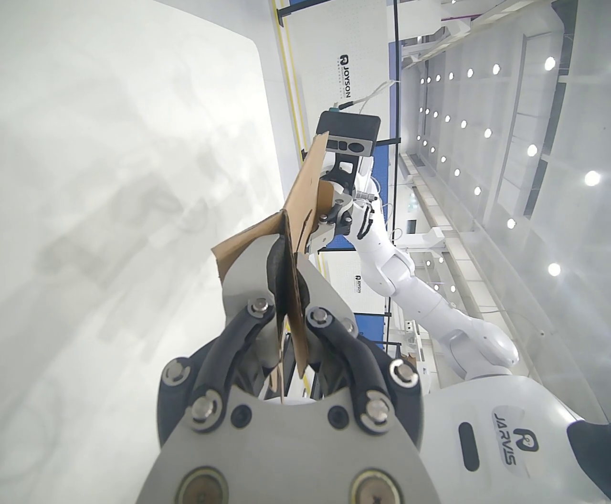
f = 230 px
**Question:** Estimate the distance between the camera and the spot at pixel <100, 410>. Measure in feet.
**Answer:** 0.7

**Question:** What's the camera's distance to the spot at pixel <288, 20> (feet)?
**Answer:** 7.2

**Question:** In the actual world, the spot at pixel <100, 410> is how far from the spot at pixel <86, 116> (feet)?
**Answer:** 0.9

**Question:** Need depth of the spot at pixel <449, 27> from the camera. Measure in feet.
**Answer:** 12.1

